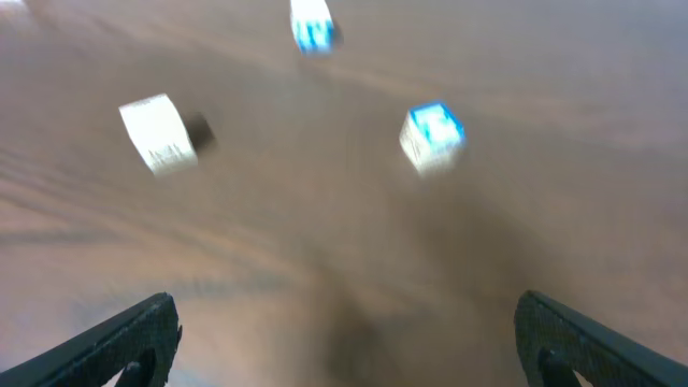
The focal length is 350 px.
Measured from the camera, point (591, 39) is 37.4 centimeters away.
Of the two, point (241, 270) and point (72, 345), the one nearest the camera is point (72, 345).
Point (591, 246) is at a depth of 23.4 centimeters.
